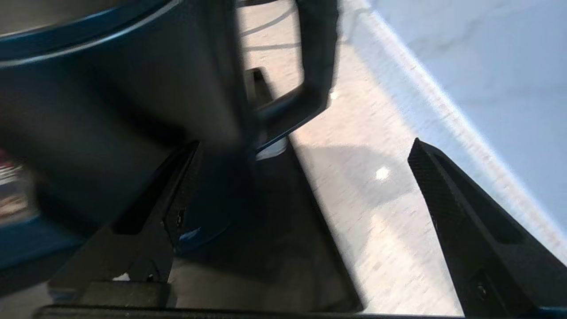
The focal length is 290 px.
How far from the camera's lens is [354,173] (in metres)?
0.272

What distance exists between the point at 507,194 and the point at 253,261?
0.203 m

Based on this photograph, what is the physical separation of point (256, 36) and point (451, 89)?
219 millimetres

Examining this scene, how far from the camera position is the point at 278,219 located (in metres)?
0.233

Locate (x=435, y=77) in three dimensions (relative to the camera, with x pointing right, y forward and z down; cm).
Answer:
(13.7, 26.0, -7.7)

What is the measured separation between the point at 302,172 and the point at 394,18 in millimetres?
181

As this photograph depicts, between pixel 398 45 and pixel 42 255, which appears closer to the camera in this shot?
pixel 42 255

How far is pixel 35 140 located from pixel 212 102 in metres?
0.061

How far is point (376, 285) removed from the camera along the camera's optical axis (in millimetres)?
223

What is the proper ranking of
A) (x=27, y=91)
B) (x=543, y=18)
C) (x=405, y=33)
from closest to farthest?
1. (x=27, y=91)
2. (x=543, y=18)
3. (x=405, y=33)

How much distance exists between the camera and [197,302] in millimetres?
202

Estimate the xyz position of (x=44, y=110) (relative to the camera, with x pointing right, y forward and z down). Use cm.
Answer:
(-7.2, 8.5, -1.5)

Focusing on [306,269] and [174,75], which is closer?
[174,75]

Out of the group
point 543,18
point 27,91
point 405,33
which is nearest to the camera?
point 27,91

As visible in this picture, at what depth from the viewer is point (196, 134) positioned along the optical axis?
11.9 centimetres

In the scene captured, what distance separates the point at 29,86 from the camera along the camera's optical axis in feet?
0.246

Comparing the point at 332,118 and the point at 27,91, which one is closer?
the point at 27,91

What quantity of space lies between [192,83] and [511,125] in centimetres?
22.5

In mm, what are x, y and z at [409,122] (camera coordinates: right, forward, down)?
(125, 288, -39)

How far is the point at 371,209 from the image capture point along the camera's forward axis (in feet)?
0.837

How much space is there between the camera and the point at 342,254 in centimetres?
23.5

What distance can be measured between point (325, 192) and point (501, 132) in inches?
5.70

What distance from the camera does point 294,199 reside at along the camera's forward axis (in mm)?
242
